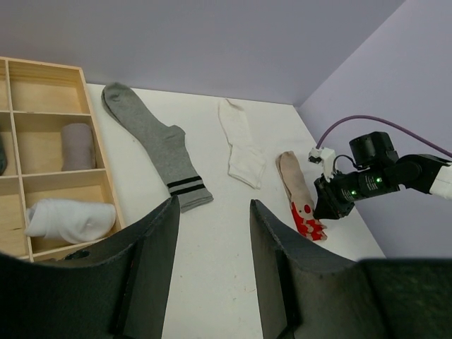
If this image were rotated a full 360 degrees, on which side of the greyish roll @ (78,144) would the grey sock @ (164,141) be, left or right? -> Right.
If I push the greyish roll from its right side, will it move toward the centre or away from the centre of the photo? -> Away from the centre.
